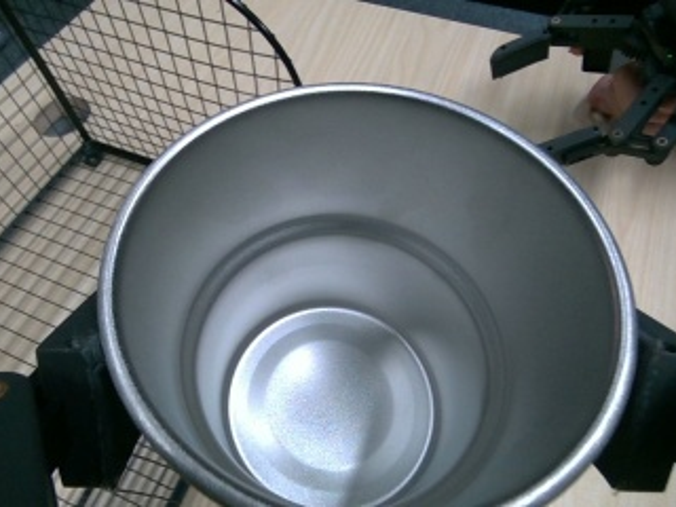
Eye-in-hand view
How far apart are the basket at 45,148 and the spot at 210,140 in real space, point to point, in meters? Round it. around 0.37 m
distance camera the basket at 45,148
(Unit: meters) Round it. around 0.36 m
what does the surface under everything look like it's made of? it looks like light-colored wood.
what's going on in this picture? a gripper is holding an empty metal cup over a light wood surface, with a black wire basket on the left and another black gripper at the top right.
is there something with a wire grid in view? yes, there's a black wire grid on the left side.
